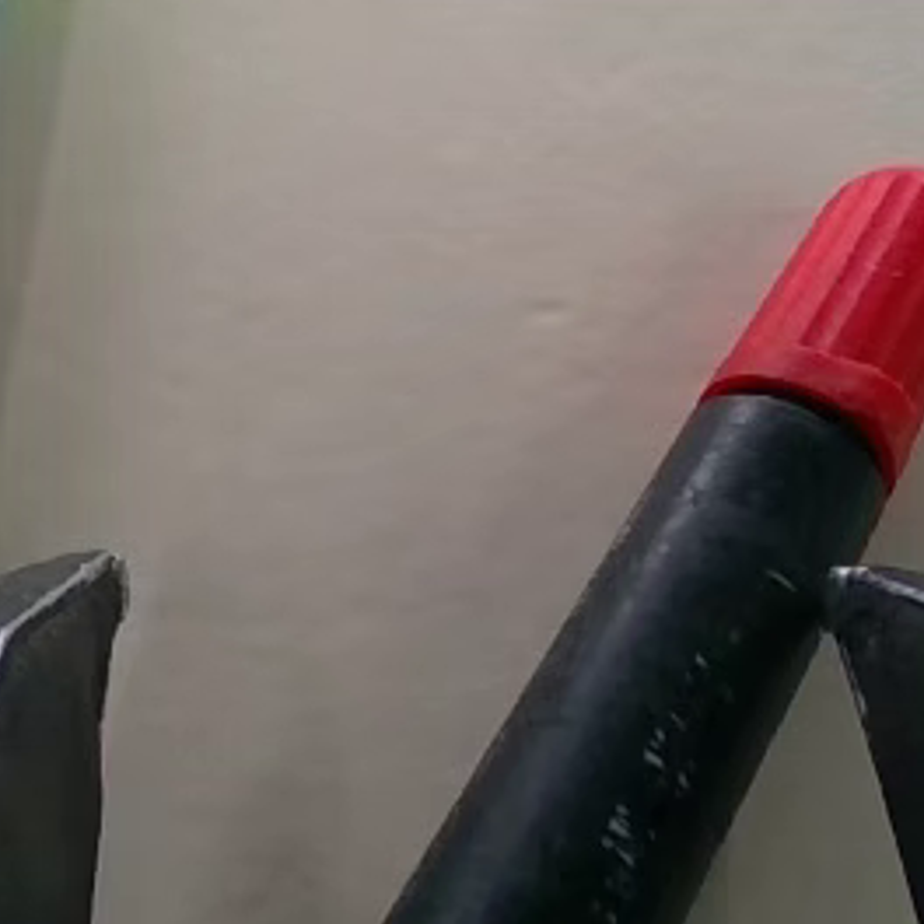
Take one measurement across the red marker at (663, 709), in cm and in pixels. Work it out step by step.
True size: about 1.8 cm
Edges: (554, 645), (753, 762)
Size in pixels = sqrt((753 - 554)^2 + (762 - 645)^2) = 231 px
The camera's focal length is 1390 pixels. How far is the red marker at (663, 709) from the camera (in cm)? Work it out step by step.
Distance = focal length * true size / size in pixels = 1390 * 1.8 / 231 = 10.8 cm
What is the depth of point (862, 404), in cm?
11.8
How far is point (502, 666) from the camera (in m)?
0.12
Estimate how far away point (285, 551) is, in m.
0.12
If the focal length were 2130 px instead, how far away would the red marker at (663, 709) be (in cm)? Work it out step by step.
Distance = focal length * true size / size in pixels = 2130 * 1.8 / 231 = 16.6 cm
